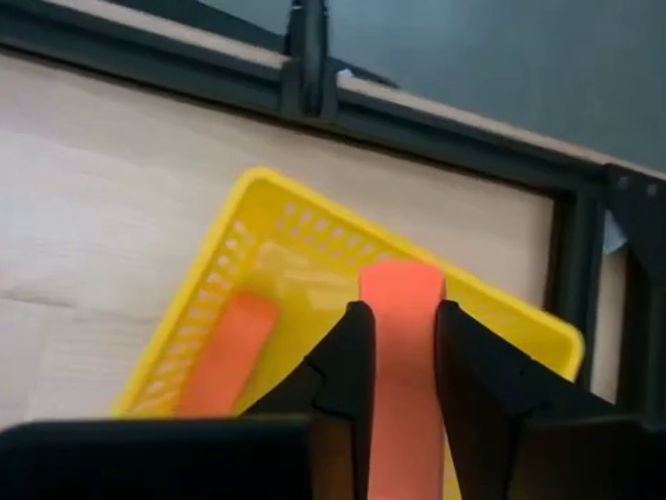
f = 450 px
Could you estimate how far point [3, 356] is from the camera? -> Approximately 189 millimetres
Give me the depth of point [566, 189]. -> Approximately 235 millimetres
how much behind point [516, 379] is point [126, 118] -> Approximately 141 millimetres
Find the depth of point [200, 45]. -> Approximately 204 millimetres
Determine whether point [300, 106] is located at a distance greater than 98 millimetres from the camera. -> Yes
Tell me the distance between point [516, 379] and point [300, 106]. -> Approximately 164 millimetres
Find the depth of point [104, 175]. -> Approximately 204 millimetres
